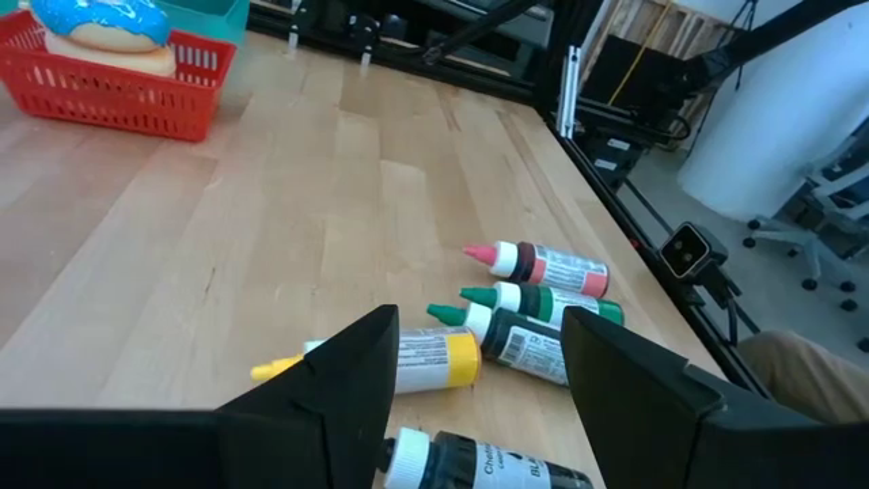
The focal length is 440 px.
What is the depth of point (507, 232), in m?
0.42
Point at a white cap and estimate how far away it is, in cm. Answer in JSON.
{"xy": [412, 461], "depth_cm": 20.2}
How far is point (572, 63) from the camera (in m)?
0.70
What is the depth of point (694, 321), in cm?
40.7
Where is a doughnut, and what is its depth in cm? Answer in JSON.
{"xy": [122, 26], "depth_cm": 31.6}
